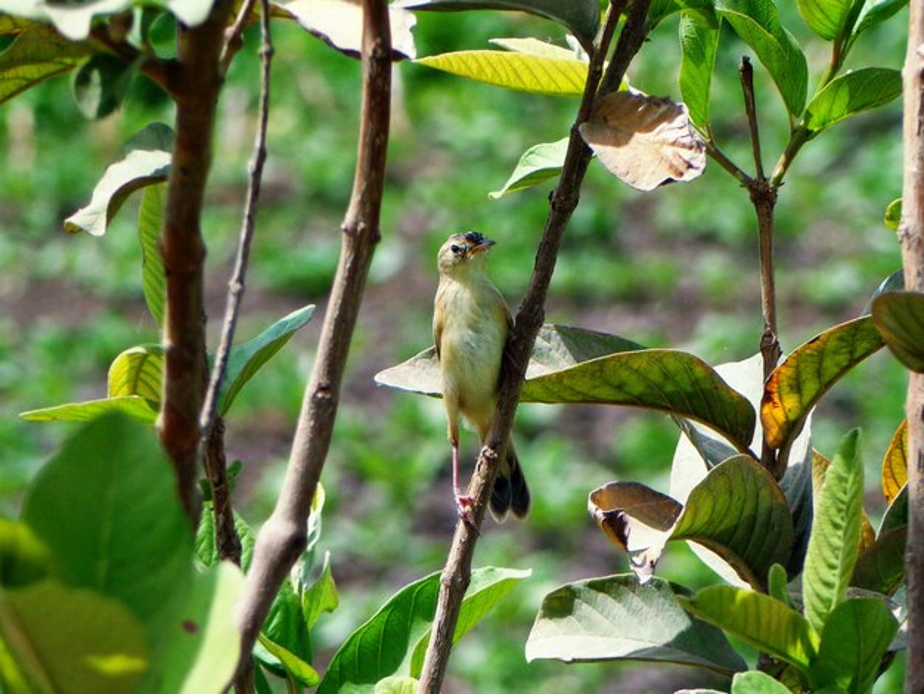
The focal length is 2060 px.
**Question:** Please report the distance between the lens and the vertical stem @ [765, 247].
**Answer:** Approximately 0.732 m

**Question:** I'm trying to tell which is farther from the camera, the green leaf @ [608, 378] or the spot at [363, 208].
**Answer:** The green leaf @ [608, 378]

**Question:** Find which of the spot at [146, 570] and the yellowing leaf @ [514, 70] lies farther from the camera.
**Answer:** The yellowing leaf @ [514, 70]

**Question:** Find the distance between the spot at [918, 95] and the camera.
**Answer:** Approximately 0.655 m

**Question:** What's the depth of the spot at [43, 36] in this frame?
**Answer:** Approximately 0.641 m

